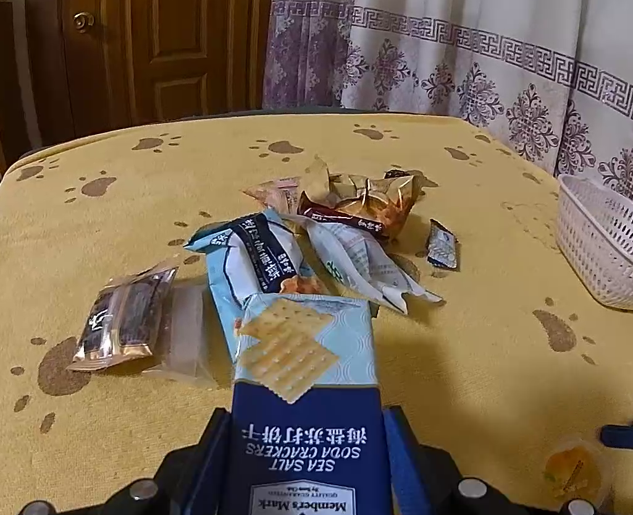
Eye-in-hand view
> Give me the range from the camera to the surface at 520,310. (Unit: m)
Its depth is about 0.273 m.
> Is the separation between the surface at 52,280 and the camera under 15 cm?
no
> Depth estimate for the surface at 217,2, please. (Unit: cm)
Looks like 102.1 cm.
